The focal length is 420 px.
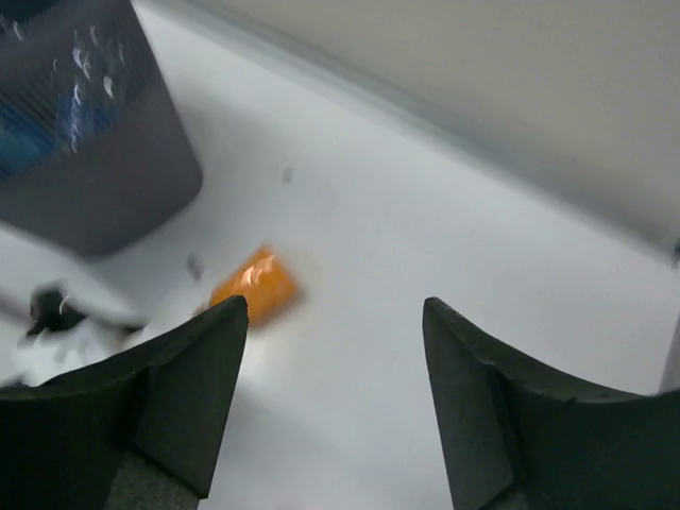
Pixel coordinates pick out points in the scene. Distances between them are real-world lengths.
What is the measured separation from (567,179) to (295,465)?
486 millimetres

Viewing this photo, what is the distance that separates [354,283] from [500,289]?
0.18 meters

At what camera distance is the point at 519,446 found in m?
0.06

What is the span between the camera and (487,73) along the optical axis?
473mm

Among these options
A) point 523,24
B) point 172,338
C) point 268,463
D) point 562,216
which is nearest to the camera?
point 172,338

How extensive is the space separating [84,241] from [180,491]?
412 mm

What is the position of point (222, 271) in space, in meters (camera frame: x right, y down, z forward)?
(-0.158, 0.024, 0.519)

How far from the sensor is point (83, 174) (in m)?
0.35

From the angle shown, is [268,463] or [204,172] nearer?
[268,463]

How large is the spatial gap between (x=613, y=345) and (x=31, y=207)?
62.6 cm

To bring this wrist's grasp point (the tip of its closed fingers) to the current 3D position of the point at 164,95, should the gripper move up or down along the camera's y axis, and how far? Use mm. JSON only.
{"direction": "up", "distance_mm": 168}

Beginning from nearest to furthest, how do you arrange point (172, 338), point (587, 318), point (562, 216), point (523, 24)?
point (172, 338) → point (523, 24) → point (587, 318) → point (562, 216)

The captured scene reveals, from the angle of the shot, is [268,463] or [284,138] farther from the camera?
[284,138]

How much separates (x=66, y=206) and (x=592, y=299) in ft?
1.93

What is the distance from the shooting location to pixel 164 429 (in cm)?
8.4

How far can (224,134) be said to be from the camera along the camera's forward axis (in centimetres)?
58.7

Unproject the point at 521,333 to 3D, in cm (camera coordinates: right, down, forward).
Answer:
(20.9, 9.9, 50.7)

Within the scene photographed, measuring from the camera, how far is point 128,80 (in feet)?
1.39

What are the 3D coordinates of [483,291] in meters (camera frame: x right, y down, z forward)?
(0.169, 0.050, 0.523)

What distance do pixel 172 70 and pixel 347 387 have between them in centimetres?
52.4

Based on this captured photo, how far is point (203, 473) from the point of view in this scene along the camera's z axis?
0.11 meters

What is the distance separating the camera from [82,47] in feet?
1.37

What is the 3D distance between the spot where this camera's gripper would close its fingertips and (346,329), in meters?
0.36

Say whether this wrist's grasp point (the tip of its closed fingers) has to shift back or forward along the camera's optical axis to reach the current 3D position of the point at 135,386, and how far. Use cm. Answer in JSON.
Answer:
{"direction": "back", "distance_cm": 7.6}

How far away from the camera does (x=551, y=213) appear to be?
0.56 meters

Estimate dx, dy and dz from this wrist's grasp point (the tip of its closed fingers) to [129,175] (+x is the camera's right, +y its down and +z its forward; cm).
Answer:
(-20.4, -9.2, 24.6)

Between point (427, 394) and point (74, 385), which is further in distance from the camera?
point (427, 394)
